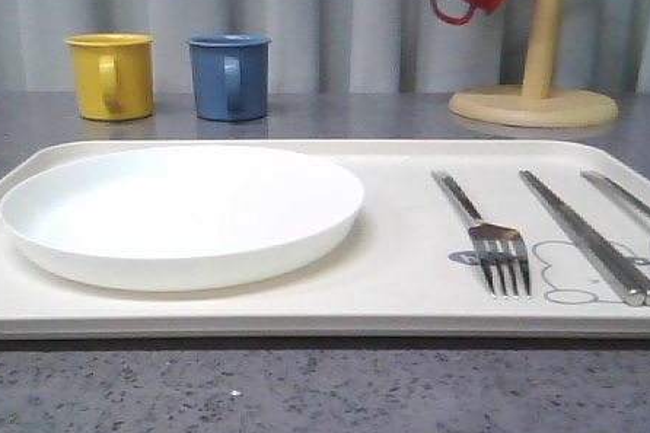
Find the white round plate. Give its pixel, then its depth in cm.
(76, 209), 40.8 cm
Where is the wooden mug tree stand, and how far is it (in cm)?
(535, 105), 66.2 cm
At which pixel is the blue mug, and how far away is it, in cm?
(230, 69), 60.5 cm
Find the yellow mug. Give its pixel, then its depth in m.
(112, 70), 0.606 m
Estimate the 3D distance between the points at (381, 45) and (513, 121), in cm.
19.6
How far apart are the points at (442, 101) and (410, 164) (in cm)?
31.0
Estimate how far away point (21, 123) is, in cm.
85.6
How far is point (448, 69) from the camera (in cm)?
76.7
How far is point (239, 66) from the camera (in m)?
0.610
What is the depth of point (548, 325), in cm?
26.4
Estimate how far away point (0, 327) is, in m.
0.265
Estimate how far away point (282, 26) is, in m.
0.743
